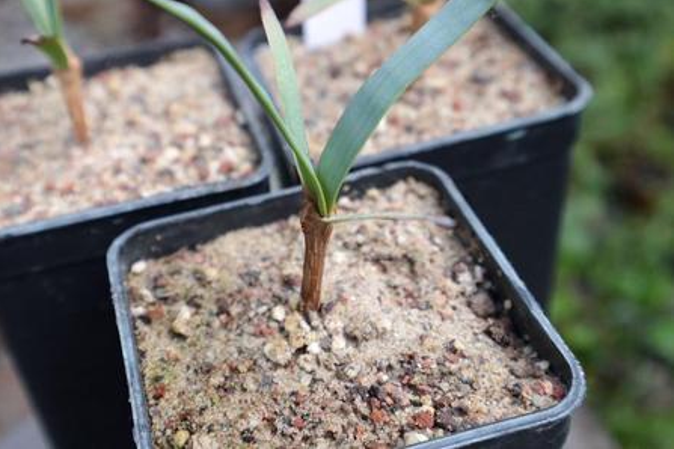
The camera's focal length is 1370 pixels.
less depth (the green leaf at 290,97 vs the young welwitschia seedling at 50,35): The green leaf
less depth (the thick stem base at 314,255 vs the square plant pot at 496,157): The thick stem base
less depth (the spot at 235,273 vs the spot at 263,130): The spot at 235,273
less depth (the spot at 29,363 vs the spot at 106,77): The spot at 29,363
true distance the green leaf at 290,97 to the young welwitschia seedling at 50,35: 0.097 m
